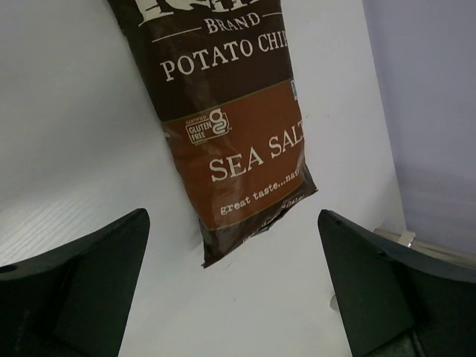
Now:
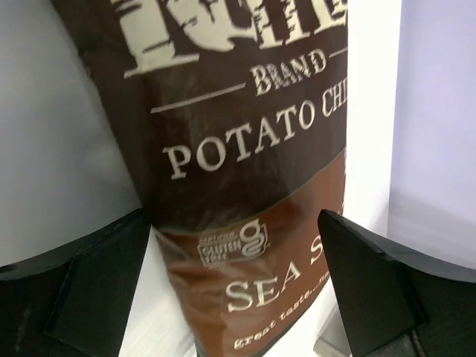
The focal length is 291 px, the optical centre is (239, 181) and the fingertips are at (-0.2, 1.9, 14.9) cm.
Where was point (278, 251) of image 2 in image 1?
[239, 134]
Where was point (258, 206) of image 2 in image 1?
[219, 100]
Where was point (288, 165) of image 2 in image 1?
[237, 77]
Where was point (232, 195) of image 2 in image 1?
[201, 91]
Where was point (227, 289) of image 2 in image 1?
[210, 165]
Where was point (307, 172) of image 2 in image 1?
[254, 84]
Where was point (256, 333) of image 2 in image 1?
[235, 203]
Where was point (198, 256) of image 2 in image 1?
[187, 134]
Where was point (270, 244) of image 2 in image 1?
[231, 128]
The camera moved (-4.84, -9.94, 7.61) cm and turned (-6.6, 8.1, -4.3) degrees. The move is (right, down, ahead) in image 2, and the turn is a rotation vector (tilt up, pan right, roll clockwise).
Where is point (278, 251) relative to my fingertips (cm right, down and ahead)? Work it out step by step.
Same point in image 1: (239, 134)
Lens distortion: small
With the camera's turn undone = (239, 134) rotated by (6.6, -8.1, 4.3) degrees = (202, 97)
Disparity in y = 97 - 251 = -154 px
Pixels from centre = 97 - 181 = -84 px
Depth = (focal length × move down - pixels from centre × move ahead) / disparity = (291 × (-9.94) - (-84) × 7.61) / (-154) = (-2892.54 - (-639.24)) / (-154) = -2253.3 / (-154) = 14.6 cm
Right of the camera = (x - centre x) × depth / focal length = (278 - 239) × 14.6 / 291 = 2.0 cm
Down from the camera = (y - centre y) × depth / focal length = (251 - 181) × 14.6 / 291 = 3.5 cm
From the fingertips = (right, down, depth) - fingertips = (2.0, 3.5, 14.6) - (-0.2, 1.9, 14.9) = (2.2, 1.6, -0.3) cm
Between the fingers? maybe
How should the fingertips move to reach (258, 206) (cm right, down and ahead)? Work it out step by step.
Same point in image 1: (219, 100)
Lens distortion: small
With the camera's turn undone = (219, 100) rotated by (6.6, -8.1, 4.3) degrees = (183, 58)
Disparity in y = 58 - 206 = -148 px
Pixels from centre = 58 - 181 = -123 px
Depth = (focal length × move down - pixels from centre × move ahead) / disparity = (291 × (-9.94) - (-123) × 7.61) / (-148) = (-2892.54 - (-936.03)) / (-148) = -1956.51 / (-148) = 13.2 cm
Right of the camera = (x - centre x) × depth / focal length = (258 - 239) × 13.2 / 291 = 0.9 cm
Down from the camera = (y - centre y) × depth / focal length = (206 - 181) × 13.2 / 291 = 1.1 cm
From the fingertips = (right, down, depth) - fingertips = (0.9, 1.1, 13.2) - (-0.2, 1.9, 14.9) = (1.1, -0.8, -1.7) cm
Between the fingers? no
